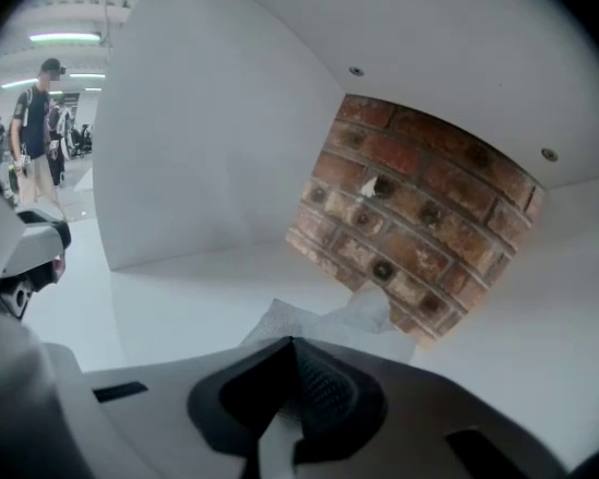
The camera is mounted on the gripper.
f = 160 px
<question>Find the distance between the brick wall at [412, 228] and the camera. (in millimeters)</question>
<answer>227</answer>
<question>Tell me the distance from the viewpoint to the spot at [295, 190]. (in millimeters)</question>
<answer>219</answer>
<question>Depth reading at the spot at [262, 298] (millimeters)?</question>
<answer>141</answer>
<question>Looking at this photo, what's the depth of the spot at [394, 268] (millimeters)?</question>
<answer>249</answer>
<question>What's the depth to the spot at [399, 262] (millimeters)?</question>
<answer>243</answer>
<question>Estimate, in the real 3D scene, the distance from the brick wall at [412, 228] to the spot at [167, 227]. (in millimeters)</question>
<answer>307</answer>
